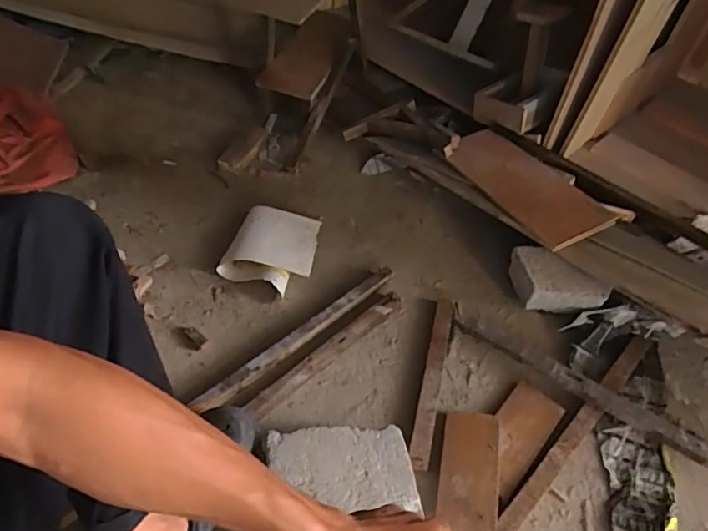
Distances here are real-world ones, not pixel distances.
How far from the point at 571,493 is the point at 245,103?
45.27 inches

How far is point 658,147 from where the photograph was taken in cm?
147.3

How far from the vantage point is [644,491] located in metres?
0.820

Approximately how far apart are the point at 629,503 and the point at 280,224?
792 millimetres

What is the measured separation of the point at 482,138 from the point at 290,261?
0.607 m

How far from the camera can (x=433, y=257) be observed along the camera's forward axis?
112.4 centimetres

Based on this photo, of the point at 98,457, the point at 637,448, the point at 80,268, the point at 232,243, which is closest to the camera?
the point at 98,457

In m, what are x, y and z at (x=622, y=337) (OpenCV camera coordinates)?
(0.513, 0.138, 1.004)

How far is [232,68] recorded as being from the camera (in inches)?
58.38

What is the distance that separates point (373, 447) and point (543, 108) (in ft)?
3.218

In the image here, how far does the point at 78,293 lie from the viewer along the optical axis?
43.9 cm

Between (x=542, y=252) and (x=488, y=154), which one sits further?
(x=488, y=154)

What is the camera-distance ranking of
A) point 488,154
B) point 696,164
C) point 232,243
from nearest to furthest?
point 232,243, point 488,154, point 696,164

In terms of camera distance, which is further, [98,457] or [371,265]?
[371,265]

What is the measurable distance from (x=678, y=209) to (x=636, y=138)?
0.362 meters

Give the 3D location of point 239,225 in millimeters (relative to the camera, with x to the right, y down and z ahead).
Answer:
(-244, -86, 1117)

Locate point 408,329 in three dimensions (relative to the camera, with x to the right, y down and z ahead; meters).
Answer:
(0.104, 0.121, 0.996)

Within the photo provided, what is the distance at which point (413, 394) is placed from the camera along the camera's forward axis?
89.3cm

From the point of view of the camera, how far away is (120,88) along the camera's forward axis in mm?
1364

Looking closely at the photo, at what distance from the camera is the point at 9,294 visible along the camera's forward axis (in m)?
0.417

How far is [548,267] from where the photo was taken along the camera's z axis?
3.379ft

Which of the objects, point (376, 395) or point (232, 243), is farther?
point (232, 243)

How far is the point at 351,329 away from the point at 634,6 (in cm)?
88.8
